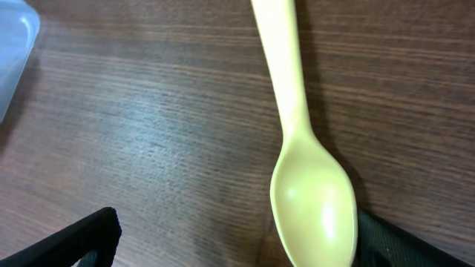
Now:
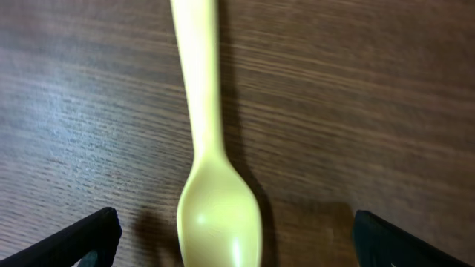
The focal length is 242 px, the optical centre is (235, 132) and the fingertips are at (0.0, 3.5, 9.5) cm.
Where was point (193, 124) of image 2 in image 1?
[279, 104]
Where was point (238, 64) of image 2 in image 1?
[318, 49]
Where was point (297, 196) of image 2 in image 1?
[387, 177]
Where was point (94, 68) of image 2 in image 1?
[185, 65]
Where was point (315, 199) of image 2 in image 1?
[407, 180]
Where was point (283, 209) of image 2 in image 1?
[370, 190]
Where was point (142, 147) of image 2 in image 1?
[228, 131]
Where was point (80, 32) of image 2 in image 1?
[172, 35]
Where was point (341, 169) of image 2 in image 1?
[438, 149]
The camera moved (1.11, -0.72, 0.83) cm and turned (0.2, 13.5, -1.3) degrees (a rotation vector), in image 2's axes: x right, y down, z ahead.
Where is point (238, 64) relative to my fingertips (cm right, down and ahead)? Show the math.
Match in image 1: (318, 49)
Lens distortion: small
Corrected for the turn = (318, 49) rotated by (-0.2, -13.5, 1.3) degrees = (260, 55)
Disparity in x = 260 - 238 = 22 px
Pixels from centre = 260 - 235 = 25 px
Depth = (focal length · move right - pixels from centre · move ahead) / disparity = (242 · 1.11 - 25 · 0.83) / 22 = (268.62 - 20.75) / 22 = 247.87 / 22 = 11.3 cm
Right of the camera = (x - centre x) · depth / focal length = (238 - 235) · 11.3 / 242 = 0.1 cm
Down from the camera = (y - centre y) · depth / focal length = (64 - 132) · 11.3 / 242 = -3.2 cm
From the fingertips = (right, down, depth) - fingertips = (0.1, -3.2, 11.3) - (0.0, 3.5, 9.5) = (0.1, -6.7, 1.8) cm
Is that point where the fingertips would close? no
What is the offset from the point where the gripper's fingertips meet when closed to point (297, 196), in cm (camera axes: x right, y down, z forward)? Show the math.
Match in image 1: (387, 177)
Lens distortion: small
Corrected for the turn = (387, 177) rotated by (-0.2, -13.5, 1.3) degrees = (316, 176)
Disparity in y = 176 - 196 = -20 px
Pixels from centre = 176 - 132 = 44 px
Depth = (focal length · move down - pixels from centre · move ahead) / disparity = (242 · (-0.72) - 44 · 0.83) / (-20) = (-174.24 - 36.52) / (-20) = -210.76 / (-20) = 10.5 cm
Right of the camera = (x - centre x) · depth / focal length = (297 - 235) · 10.5 / 242 = 2.7 cm
Down from the camera = (y - centre y) · depth / focal length = (196 - 132) · 10.5 / 242 = 2.8 cm
From the fingertips = (right, down, depth) - fingertips = (2.7, 2.8, 10.5) - (0.0, 3.5, 9.5) = (2.7, -0.7, 1.0) cm
Is that point where the fingertips would close? maybe
